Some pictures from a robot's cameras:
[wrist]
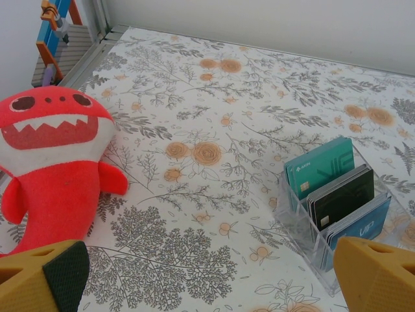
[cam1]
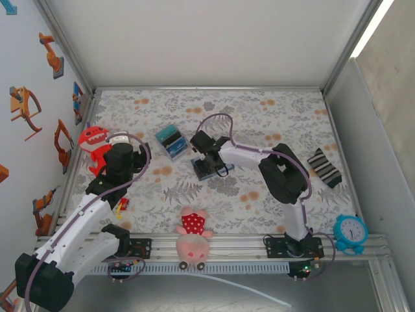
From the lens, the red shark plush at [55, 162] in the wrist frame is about 0.246 m away.
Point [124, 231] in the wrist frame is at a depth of 0.282 m.
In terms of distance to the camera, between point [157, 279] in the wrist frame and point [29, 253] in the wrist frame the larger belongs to point [157, 279] in the wrist frame.
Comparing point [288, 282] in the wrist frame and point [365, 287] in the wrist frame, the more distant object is point [288, 282] in the wrist frame.
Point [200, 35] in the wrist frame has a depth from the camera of 0.576 m.
